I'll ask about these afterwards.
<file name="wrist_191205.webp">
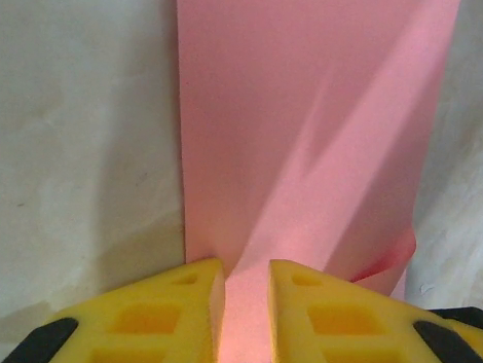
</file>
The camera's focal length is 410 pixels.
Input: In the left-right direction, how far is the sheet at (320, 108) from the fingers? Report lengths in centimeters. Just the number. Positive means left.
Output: -1.8
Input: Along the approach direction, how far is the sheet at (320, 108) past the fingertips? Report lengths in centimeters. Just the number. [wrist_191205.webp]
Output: 2.1
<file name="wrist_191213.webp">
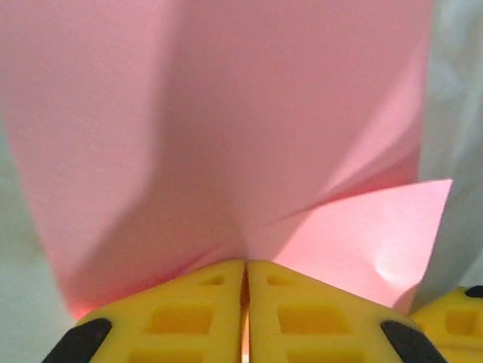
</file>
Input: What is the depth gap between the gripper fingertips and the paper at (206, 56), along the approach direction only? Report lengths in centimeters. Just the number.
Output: 0.5
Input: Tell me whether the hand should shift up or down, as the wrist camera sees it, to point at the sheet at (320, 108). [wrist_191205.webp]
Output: up
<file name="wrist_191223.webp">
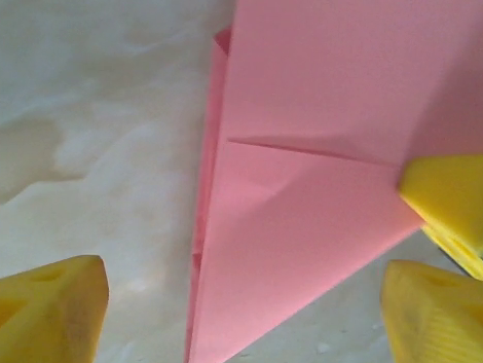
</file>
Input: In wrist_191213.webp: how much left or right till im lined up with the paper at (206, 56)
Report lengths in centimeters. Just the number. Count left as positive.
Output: +0.7
